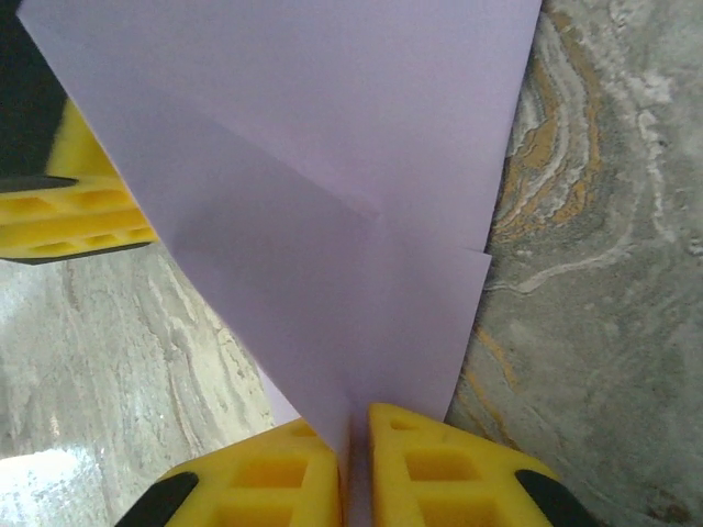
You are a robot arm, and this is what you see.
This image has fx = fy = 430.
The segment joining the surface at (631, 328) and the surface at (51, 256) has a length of 13.8 centimeters.
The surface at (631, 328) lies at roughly 7.1 centimeters from the camera.
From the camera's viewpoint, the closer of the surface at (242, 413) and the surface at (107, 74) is the surface at (107, 74).
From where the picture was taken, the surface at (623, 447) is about 7.0 centimeters away.
